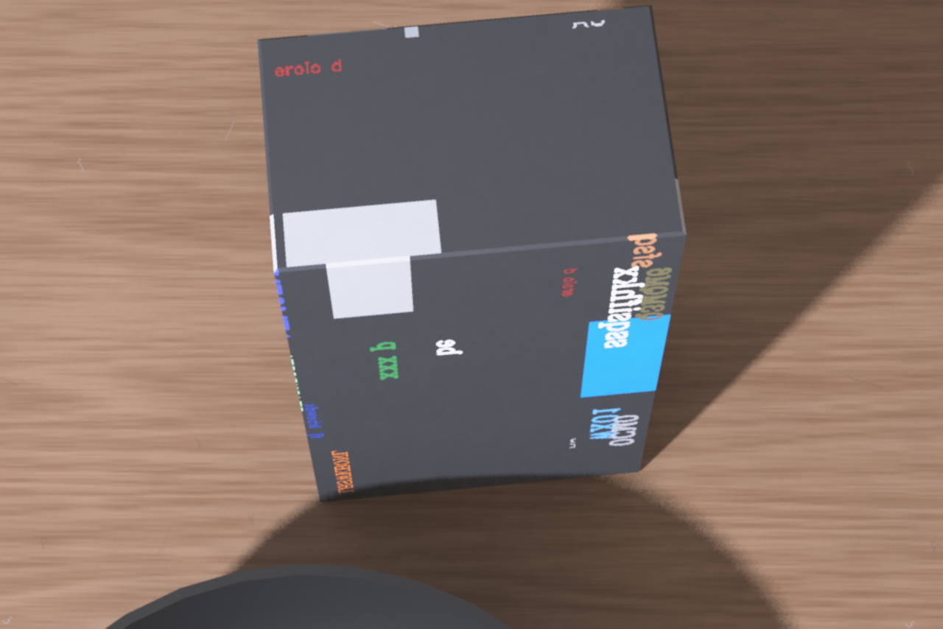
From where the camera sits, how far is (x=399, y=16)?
733 mm

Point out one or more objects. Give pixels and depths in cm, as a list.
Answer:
- box [473, 246]: 51.7 cm

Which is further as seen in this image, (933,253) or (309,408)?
(933,253)

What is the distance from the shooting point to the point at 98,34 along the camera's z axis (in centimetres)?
73.0

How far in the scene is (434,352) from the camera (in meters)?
0.569

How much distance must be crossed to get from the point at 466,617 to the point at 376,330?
0.095 meters

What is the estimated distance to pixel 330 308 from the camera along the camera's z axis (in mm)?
538

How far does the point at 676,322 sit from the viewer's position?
690mm

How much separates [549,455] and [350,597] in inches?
2.96

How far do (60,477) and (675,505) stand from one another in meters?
0.182

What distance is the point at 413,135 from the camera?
529mm

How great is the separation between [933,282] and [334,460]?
0.643 ft

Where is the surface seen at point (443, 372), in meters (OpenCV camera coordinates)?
(-0.007, 0.015, 0.582)

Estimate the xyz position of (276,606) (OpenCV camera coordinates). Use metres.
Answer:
(-0.053, 0.079, 0.616)

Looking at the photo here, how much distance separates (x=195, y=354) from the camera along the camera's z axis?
0.686 metres

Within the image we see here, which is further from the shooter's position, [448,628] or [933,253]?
[933,253]

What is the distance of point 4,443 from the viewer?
675mm

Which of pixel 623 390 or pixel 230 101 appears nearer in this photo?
pixel 623 390
